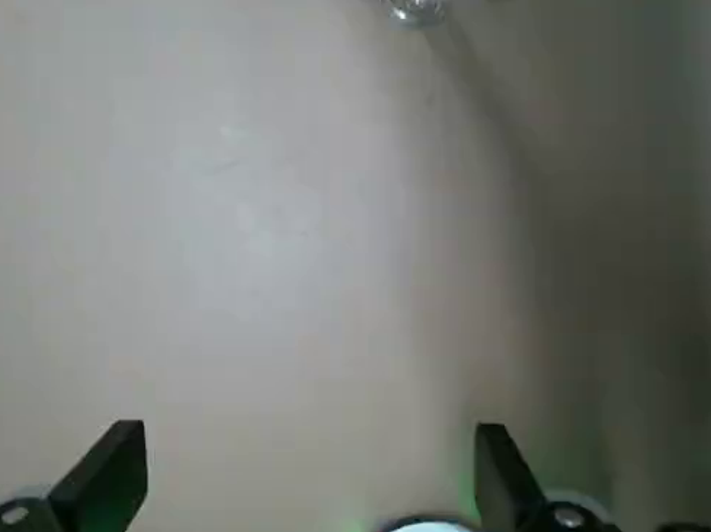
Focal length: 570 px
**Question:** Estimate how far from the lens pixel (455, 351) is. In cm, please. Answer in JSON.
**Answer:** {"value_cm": 60.2}

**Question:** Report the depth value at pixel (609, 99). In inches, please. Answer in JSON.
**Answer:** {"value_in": 19.9}

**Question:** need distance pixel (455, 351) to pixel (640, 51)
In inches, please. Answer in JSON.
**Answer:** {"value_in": 13.1}

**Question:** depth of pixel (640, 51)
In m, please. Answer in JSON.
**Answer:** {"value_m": 0.489}

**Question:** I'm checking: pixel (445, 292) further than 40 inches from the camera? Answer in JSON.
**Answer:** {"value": false}

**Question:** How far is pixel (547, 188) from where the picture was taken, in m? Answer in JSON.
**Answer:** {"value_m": 0.535}

